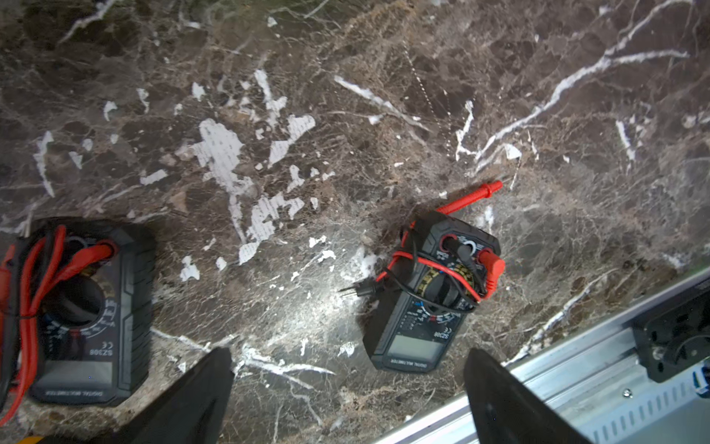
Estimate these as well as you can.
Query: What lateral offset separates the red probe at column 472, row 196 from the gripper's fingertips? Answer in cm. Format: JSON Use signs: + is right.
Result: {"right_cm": 10.4}
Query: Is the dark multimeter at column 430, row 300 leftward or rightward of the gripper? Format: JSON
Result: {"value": "right"}
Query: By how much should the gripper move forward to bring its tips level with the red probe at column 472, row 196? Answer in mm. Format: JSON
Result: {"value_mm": 129}
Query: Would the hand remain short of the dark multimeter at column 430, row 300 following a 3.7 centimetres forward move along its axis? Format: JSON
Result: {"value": true}
